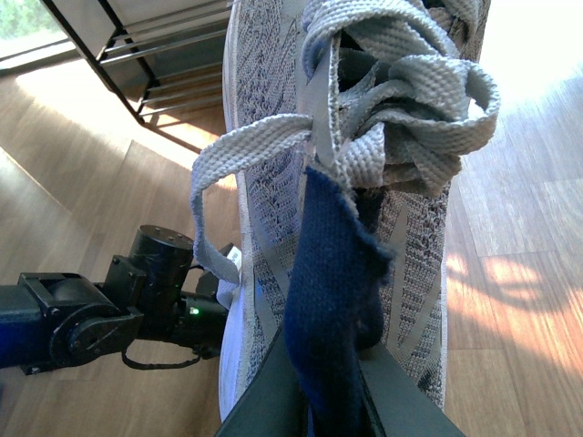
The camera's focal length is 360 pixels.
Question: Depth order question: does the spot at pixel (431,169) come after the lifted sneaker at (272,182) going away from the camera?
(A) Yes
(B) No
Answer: B

